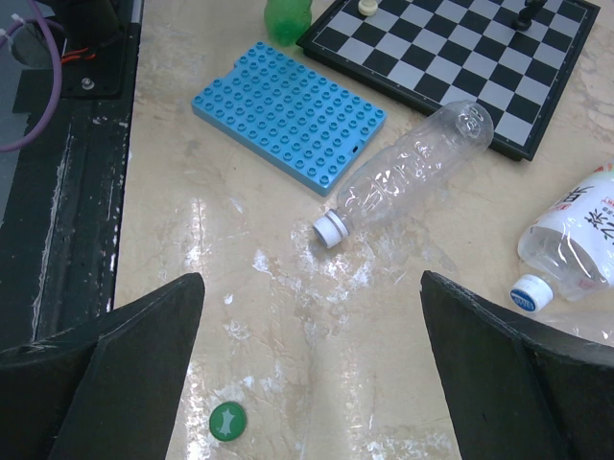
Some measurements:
is the green cap @ x=227, y=420 nearer to camera compared to the studded blue plate @ x=288, y=116
True or false?
True.
is the spot at pixel x=104, y=364 nearer to camera compared to the labelled bottle @ x=576, y=230
True or false?
True.
is the spot at pixel x=62, y=147 nearer to camera compared to the glossy beige desk @ x=288, y=335
True or false?
False.
is the spot at pixel x=423, y=381 nearer to camera compared to the spot at pixel x=267, y=122
True or false?
True.
is the spot at pixel x=456, y=360 nearer to camera compared to the spot at pixel x=137, y=57
True or false?
True.
Give me the direct distance from the studded blue plate @ x=288, y=116 to the glossy beige desk @ x=288, y=335.
23.8 cm.
Quick one: depth of the spot at pixel x=255, y=380?
33.2 cm.
